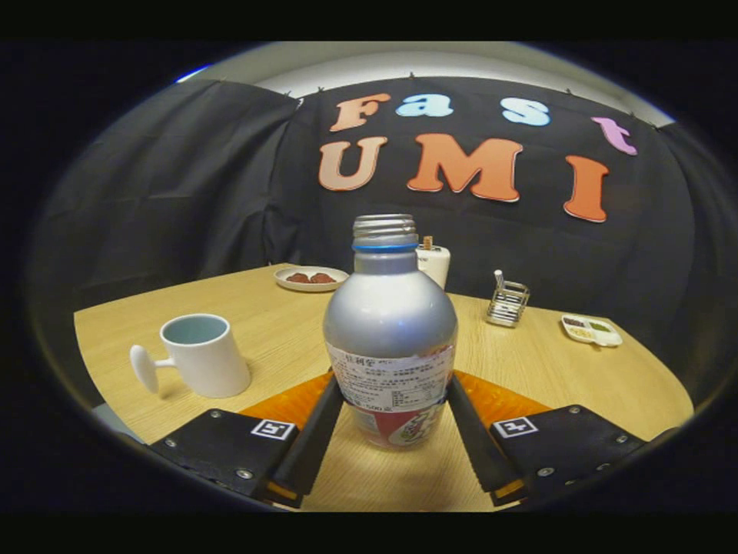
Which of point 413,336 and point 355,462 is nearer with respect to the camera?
point 413,336

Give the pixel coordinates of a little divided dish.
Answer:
(591, 329)

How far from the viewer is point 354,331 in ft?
0.323

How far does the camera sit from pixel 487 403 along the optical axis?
9.3 cm

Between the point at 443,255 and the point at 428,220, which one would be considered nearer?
the point at 443,255

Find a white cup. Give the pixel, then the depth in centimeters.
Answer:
(204, 355), 16.7 centimeters

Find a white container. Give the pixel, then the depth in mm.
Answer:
(436, 263), 488 mm

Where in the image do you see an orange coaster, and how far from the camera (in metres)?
(284, 402), 0.105 metres

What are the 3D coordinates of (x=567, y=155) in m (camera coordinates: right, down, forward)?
(0.597, -0.446, 0.501)

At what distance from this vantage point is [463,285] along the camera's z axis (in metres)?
0.752

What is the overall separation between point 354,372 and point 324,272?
0.584 metres

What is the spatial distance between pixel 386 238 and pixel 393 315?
35 mm

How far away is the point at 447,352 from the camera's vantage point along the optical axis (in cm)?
10.6

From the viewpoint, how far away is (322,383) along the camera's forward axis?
0.131 meters

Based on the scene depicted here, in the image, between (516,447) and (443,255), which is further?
(443,255)

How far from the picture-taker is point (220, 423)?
6.9 centimetres

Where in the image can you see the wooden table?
(565, 377)

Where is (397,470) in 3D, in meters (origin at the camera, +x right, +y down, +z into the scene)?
(0.017, 0.166, 0.133)

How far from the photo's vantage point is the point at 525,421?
0.066 meters

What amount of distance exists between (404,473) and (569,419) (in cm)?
13.8

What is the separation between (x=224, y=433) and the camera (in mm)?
63

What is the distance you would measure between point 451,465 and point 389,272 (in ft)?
0.592

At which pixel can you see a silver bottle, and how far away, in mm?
[390, 323], 95 mm
